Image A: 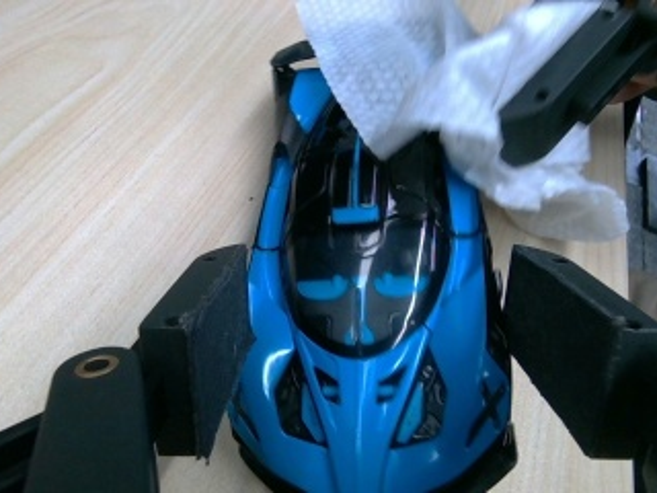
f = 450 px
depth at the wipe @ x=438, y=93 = 99 mm
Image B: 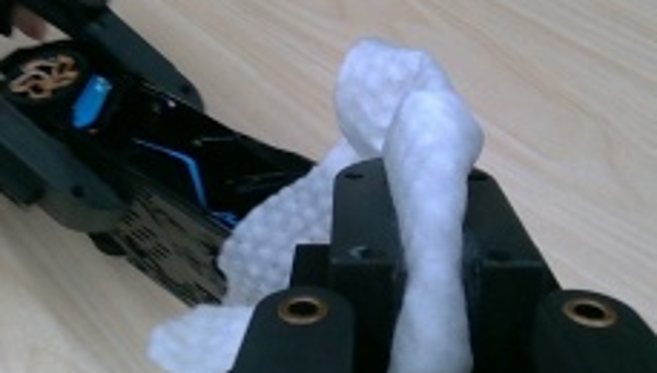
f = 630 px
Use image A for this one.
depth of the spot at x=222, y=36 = 210 mm
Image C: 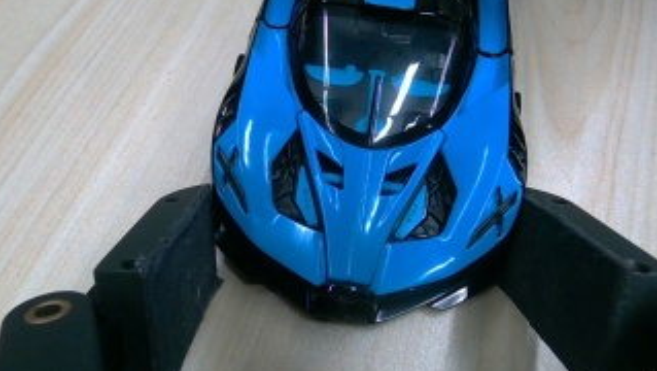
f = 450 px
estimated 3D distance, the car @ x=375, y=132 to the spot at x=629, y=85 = 96 mm
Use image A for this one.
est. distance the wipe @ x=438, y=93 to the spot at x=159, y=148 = 111 mm
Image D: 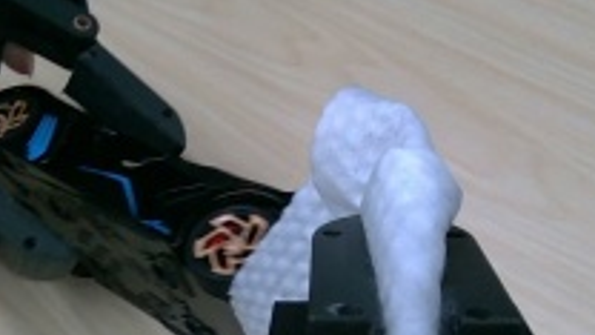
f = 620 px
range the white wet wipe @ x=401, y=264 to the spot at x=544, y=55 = 223 mm
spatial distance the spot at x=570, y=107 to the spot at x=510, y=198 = 59 mm
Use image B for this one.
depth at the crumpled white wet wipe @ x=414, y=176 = 90 mm
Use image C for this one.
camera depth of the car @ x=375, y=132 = 86 mm
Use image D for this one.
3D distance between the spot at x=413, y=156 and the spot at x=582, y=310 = 114 mm
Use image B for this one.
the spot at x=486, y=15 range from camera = 264 mm
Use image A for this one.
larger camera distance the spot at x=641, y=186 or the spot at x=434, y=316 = the spot at x=641, y=186
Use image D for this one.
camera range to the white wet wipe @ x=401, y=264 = 87 mm
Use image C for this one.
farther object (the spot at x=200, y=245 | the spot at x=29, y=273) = the spot at x=29, y=273
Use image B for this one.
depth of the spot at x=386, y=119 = 117 mm
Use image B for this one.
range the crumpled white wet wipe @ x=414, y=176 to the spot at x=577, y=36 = 193 mm
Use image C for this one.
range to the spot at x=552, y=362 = 97 mm
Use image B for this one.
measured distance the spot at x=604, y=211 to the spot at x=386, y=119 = 110 mm
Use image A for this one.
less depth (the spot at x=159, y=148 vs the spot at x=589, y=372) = the spot at x=589, y=372
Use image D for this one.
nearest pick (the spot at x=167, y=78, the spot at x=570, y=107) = the spot at x=570, y=107
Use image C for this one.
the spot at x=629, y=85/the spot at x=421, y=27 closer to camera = the spot at x=421, y=27
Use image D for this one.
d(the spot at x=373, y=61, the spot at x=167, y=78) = 99 mm
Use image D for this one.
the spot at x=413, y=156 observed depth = 99 mm
